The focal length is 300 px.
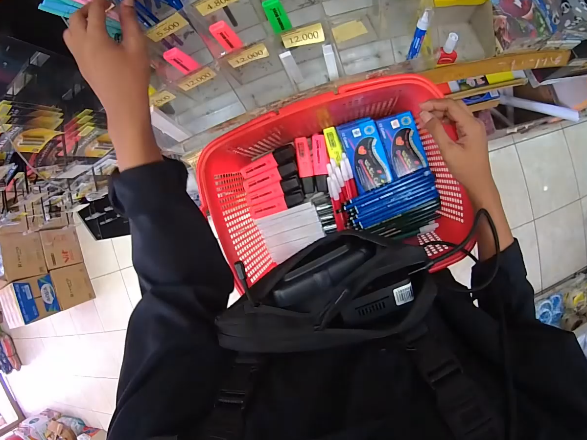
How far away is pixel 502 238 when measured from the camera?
327 mm

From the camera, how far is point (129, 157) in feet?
0.913

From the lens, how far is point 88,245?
1.666 m

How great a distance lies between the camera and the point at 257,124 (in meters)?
0.422

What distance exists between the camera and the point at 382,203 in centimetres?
51.7

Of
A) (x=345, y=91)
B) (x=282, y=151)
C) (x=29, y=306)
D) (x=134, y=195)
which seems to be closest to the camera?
(x=134, y=195)

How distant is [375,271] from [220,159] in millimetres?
329

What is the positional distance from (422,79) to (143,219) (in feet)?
1.362

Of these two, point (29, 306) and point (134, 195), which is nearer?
point (134, 195)

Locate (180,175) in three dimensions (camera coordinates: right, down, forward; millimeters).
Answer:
(-135, -53, 341)

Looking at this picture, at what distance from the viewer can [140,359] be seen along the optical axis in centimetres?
26.3

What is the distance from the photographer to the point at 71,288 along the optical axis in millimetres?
1521

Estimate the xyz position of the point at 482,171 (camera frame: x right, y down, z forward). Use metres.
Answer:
(0.240, -0.061, 0.325)

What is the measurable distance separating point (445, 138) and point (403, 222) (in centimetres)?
21.5

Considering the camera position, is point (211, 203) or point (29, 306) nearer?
point (211, 203)

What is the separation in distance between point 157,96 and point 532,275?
160.8cm

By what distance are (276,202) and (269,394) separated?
1.195ft

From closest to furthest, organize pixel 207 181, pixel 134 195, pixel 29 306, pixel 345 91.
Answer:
pixel 134 195 → pixel 345 91 → pixel 207 181 → pixel 29 306

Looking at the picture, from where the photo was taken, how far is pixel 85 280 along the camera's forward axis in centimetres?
164.6

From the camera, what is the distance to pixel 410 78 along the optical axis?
38.3 centimetres

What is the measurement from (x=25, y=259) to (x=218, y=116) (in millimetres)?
1595

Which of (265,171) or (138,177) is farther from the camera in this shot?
(265,171)

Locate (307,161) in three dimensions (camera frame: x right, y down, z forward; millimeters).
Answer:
(26, -106, 544)
